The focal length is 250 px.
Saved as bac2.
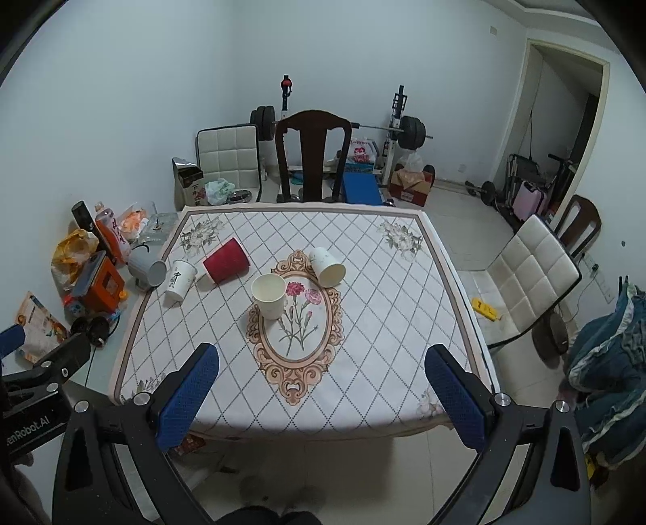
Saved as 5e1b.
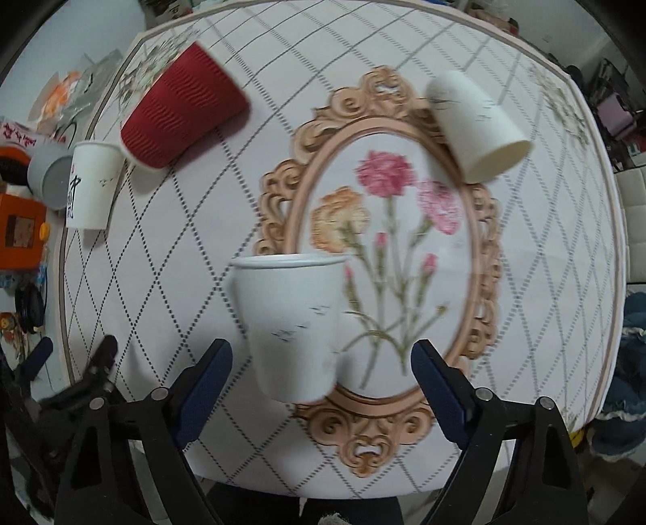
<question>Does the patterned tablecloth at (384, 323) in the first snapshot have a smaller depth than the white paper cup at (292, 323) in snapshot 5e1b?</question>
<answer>No.</answer>
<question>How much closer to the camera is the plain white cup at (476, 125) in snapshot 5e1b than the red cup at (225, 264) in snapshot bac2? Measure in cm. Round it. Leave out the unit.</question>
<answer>46</answer>
